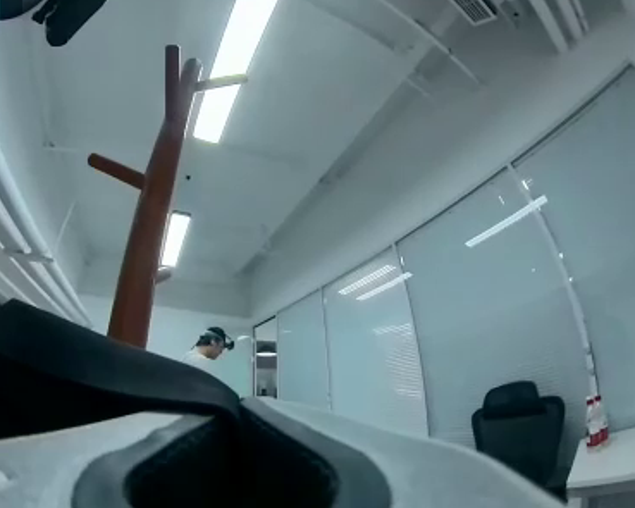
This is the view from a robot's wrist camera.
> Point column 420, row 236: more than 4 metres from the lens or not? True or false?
false
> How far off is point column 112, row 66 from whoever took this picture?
approx. 1.36 metres
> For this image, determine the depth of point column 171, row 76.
approx. 0.25 metres
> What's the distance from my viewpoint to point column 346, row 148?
approx. 2.86 metres
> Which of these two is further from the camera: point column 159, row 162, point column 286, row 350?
point column 286, row 350
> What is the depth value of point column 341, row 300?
approx. 2.81 metres
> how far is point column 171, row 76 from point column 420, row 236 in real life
approx. 2.20 metres
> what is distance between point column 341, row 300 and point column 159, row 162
approx. 2.67 metres
